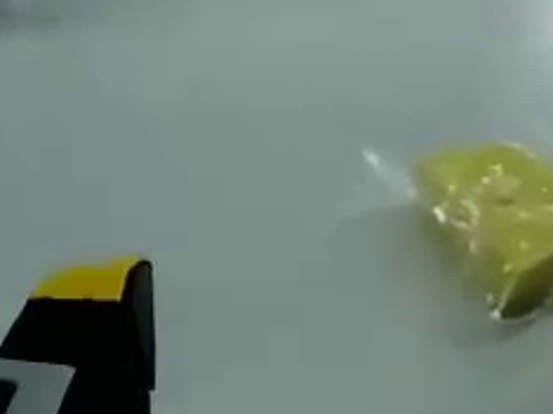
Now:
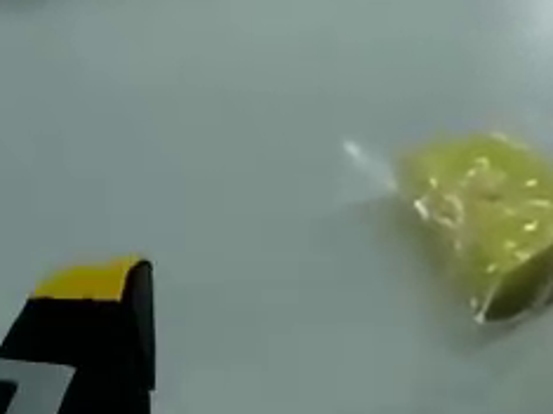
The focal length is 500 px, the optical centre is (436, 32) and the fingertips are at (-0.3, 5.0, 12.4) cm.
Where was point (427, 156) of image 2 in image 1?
[441, 164]
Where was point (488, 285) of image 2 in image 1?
[503, 284]
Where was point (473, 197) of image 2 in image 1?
[488, 202]
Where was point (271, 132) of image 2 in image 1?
[290, 144]
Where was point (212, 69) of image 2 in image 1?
[232, 84]
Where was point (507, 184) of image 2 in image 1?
[521, 190]
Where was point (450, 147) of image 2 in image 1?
[464, 155]
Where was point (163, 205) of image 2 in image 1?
[174, 211]
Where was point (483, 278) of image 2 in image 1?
[499, 278]
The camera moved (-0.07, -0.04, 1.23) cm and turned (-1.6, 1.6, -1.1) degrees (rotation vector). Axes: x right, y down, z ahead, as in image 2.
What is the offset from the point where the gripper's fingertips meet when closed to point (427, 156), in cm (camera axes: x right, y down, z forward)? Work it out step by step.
In image 1: (441, 164)
Lens distortion: small
With the camera's turn undone = (441, 164) rotated by (1.6, -1.6, 1.1) degrees = (425, 149)
Disparity in y = 149 - 156 = -7 px, too small to triangulate
Estimated depth ≈ 26.0 cm
Right of the camera ≈ -0.5 cm
Down from the camera ≈ 6.6 cm
Offset = (right, down, depth) - fingertips = (-0.5, 6.6, 26.0) - (-0.3, 5.0, 12.4) = (-0.2, 1.6, 13.6) cm
Between the fingers? no
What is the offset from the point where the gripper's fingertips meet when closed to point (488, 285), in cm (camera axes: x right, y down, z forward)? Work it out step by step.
In image 1: (503, 284)
Lens distortion: too large to triangulate
Estimated depth ≈ 20.3 cm
Right of the camera ≈ 2.3 cm
Down from the camera ≈ 11.3 cm
Offset = (right, down, depth) - fingertips = (2.3, 11.3, 20.3) - (-0.3, 5.0, 12.4) = (2.6, 6.3, 7.9) cm
Between the fingers? no
